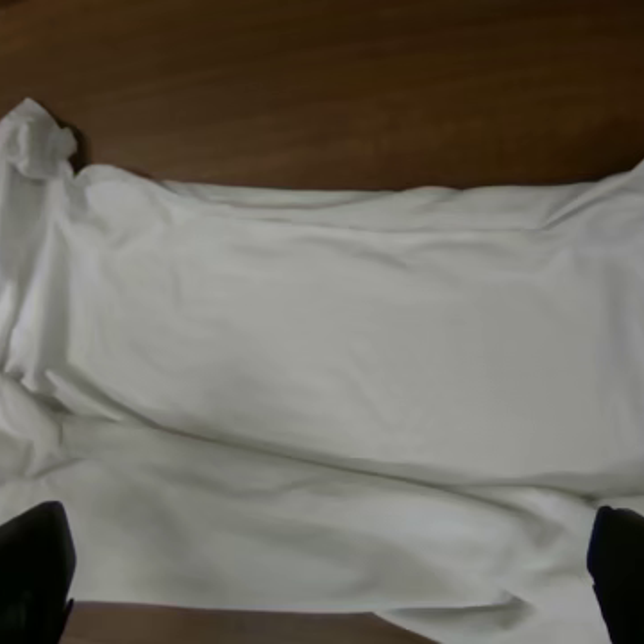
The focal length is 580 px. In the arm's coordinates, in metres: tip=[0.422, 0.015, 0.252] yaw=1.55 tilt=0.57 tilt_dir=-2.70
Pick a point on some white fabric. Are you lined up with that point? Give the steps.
White fabric: pixel (331, 392)
Where the gripper would land: (468, 412)
Offset right in the picture: about -0.085 m
Offset up in the picture: about 0.010 m
Picture right, in the arm's axes = (cos(yaw), sin(yaw)) = (cos(1.55), sin(1.55)) = (0.021, 1.000)
Picture up, in the arm's axes = (-sin(yaw), cos(yaw)) = (-1.000, 0.021)
Move = offset right * picture right + offset up * picture up = -0.085 * (0.021, 1.000) + 0.010 * (-1.000, 0.021) = (-0.012, -0.085) m
New position = tip + move = (0.422, 0.015) + (-0.012, -0.085) = (0.410, -0.070) m
Distance to move = sqrt((-0.012)^2 + (-0.085)^2) = 0.086 m
Lined up (within 0.02 m)? 0.086 >= 0.02, so no
